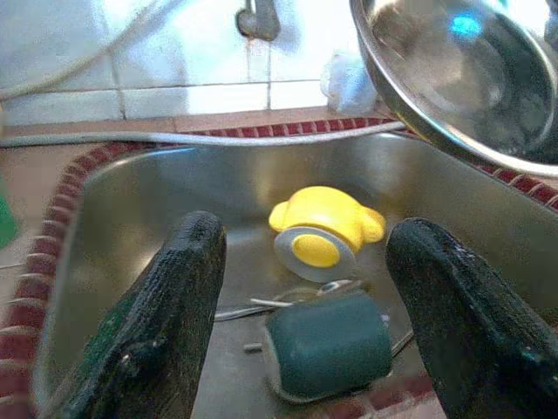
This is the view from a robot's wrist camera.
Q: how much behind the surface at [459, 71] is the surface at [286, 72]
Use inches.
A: Approx. 10.9 in.
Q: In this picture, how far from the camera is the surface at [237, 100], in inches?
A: Approx. 18.4 in.
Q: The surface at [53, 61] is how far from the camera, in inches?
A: Approx. 14.7 in.
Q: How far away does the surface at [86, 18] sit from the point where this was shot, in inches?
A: Approx. 14.4 in.
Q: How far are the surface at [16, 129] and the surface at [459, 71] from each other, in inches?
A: Approx. 16.8 in.
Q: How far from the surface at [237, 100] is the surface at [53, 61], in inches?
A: Approx. 8.1 in.
